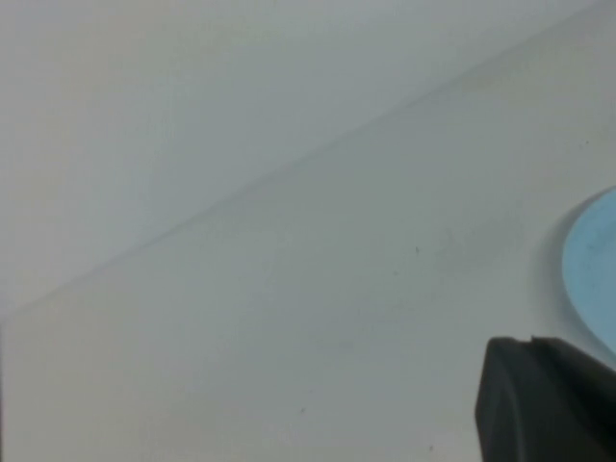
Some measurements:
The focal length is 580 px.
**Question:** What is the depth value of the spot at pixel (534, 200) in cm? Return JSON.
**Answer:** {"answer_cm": 48.4}

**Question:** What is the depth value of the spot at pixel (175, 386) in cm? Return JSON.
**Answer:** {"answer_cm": 47.4}

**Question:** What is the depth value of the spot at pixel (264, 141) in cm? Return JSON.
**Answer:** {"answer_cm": 60.1}

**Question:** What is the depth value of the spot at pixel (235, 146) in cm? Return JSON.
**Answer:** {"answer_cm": 59.1}

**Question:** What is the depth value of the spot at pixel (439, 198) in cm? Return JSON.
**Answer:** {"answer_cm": 52.2}

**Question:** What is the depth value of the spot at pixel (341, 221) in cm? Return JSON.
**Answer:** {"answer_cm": 54.4}

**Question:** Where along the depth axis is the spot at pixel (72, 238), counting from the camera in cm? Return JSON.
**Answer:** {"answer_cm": 57.8}

